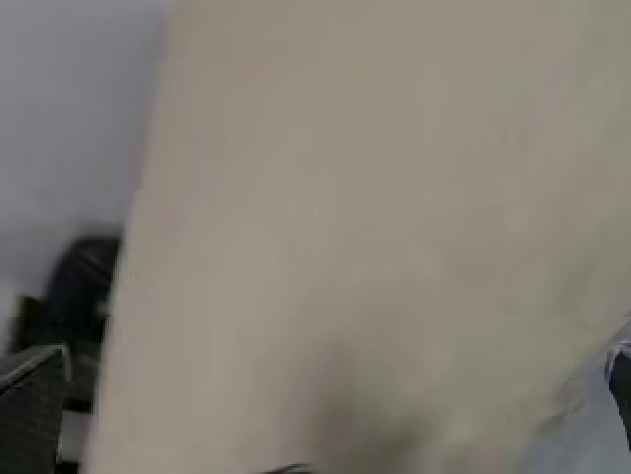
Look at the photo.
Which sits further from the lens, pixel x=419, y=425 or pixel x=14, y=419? pixel x=419, y=425
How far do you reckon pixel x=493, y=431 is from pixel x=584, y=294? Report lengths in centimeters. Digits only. 4.6
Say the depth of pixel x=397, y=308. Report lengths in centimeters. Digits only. 28.3
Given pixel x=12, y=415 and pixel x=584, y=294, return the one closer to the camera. pixel x=12, y=415
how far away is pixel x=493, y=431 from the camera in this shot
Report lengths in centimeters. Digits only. 22.1
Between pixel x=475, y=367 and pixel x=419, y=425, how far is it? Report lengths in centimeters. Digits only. 2.9
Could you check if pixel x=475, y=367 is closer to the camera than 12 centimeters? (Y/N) N
